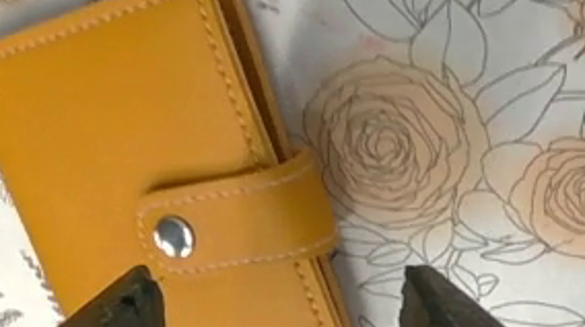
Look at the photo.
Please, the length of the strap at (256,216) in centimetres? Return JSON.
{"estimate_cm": 4.3}

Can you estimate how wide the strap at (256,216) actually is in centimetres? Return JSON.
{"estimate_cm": 2.0}

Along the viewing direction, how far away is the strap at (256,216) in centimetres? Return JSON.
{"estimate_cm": 18.7}

